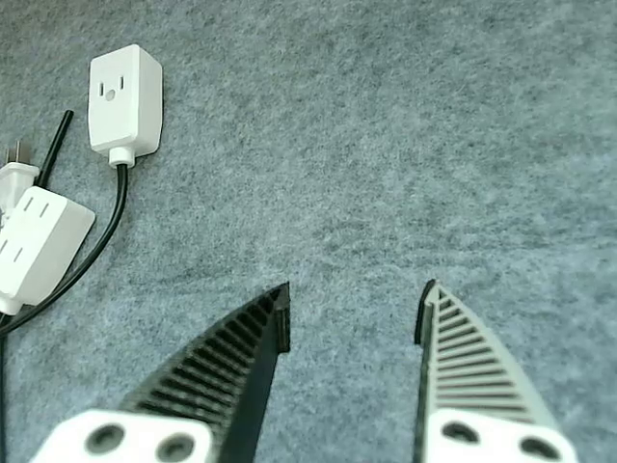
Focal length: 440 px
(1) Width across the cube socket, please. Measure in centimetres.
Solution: It's about 3.3 centimeters across.
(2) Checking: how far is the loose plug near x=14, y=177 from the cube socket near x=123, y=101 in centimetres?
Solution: The distance is about 7.1 centimeters.
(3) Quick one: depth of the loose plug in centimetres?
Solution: I'd estimate 21.5 centimeters.
